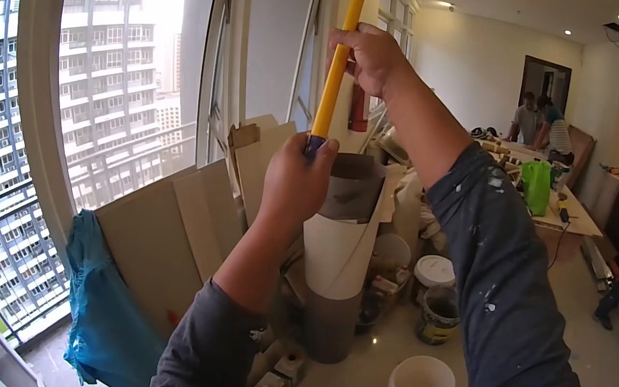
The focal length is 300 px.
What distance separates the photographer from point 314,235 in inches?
46.32

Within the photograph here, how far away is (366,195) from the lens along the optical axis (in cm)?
105.6

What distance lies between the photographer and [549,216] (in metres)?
1.392

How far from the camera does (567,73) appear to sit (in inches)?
130.85

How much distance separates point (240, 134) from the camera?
121.7 centimetres

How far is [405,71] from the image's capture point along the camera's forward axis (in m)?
0.314

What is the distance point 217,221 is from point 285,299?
0.684 metres

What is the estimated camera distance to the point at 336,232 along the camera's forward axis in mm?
1109

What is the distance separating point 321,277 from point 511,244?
1.059 metres

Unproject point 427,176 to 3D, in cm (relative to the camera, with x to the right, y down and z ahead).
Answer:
(13.4, -1.7, 32.0)

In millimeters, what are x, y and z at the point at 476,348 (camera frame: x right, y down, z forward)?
(149, 147, 214)

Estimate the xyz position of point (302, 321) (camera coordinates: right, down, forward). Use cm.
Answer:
(-4.8, 71.6, 155.7)

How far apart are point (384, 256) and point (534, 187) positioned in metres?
1.105

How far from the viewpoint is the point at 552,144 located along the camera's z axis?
2.593 metres

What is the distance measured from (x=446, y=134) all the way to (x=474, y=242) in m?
0.121

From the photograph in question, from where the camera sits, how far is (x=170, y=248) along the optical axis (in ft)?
3.111

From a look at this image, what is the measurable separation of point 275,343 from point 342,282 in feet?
1.809
